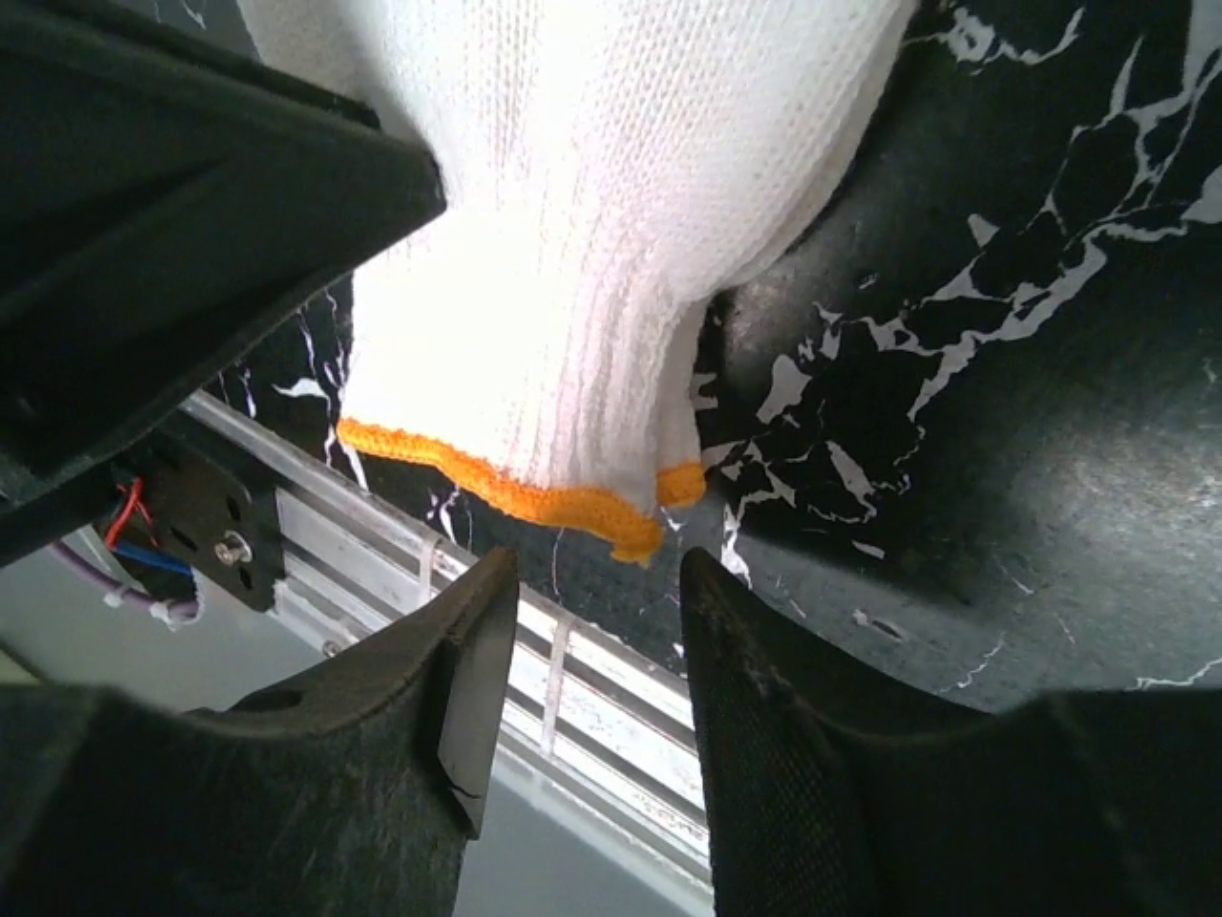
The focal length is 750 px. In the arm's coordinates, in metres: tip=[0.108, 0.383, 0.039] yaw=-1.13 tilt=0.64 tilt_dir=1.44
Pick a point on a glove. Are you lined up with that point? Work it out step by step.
Glove: at (634, 151)
Where the gripper would land if it went straight down: (616, 549)
Gap right in the picture: about 0.003 m
Gap up in the picture: about 0.076 m
Picture right, in the arm's axes = (cos(yaw), sin(yaw)) = (cos(-1.13), sin(-1.13)) = (0.427, -0.904)
Picture up, in the arm's axes = (-sin(yaw), cos(yaw)) = (0.904, 0.427)
Move = gap right * picture right + gap up * picture up = 0.003 * (0.427, -0.904) + 0.076 * (0.904, 0.427) = (0.070, 0.030) m
New position = tip + move = (0.108, 0.383) + (0.070, 0.030) = (0.178, 0.413) m
Distance to move = sqrt(0.070^2 + 0.030^2) = 0.076 m
Lined up (within 0.02 m)? 0.076 >= 0.02, so no
